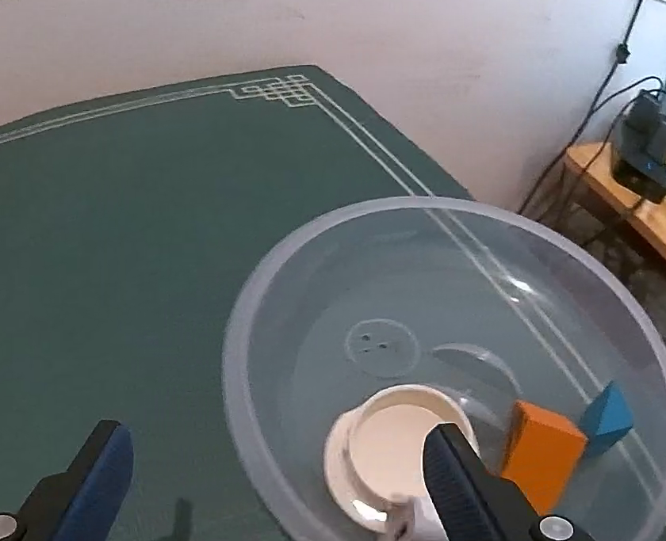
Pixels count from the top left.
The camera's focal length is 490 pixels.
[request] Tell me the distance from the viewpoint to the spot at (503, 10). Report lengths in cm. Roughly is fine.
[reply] About 56 cm
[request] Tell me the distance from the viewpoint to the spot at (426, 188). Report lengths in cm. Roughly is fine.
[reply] About 35 cm
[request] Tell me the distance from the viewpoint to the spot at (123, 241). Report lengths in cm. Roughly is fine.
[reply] About 28 cm
